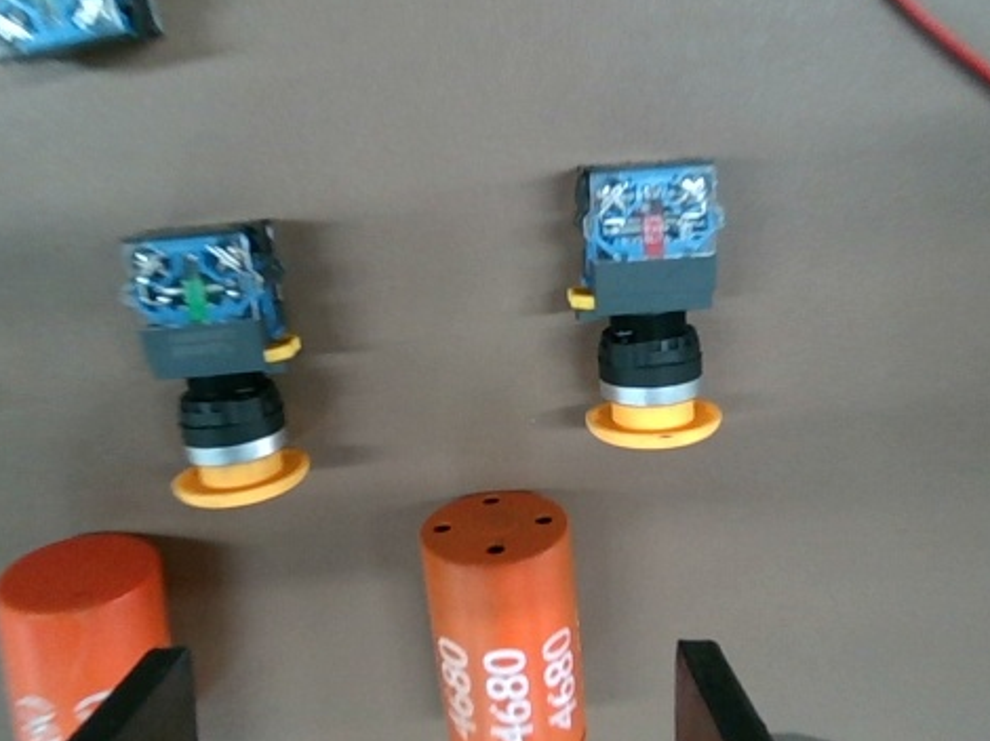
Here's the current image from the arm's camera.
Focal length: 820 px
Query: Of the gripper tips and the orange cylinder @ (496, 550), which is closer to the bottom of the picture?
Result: The gripper tips are nearer the bottom of the picture than the orange cylinder @ (496, 550).
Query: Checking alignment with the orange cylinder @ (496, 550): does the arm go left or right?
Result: The orange cylinder @ (496, 550)? right.
